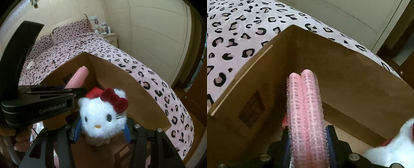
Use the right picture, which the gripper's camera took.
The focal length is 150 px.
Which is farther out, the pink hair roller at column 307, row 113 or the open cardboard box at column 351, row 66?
open cardboard box
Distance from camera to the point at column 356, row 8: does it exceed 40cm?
yes
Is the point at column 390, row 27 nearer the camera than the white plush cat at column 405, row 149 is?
no
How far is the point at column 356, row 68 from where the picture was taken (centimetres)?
14
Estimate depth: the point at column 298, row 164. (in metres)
0.08
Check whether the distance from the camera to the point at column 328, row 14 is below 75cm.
no
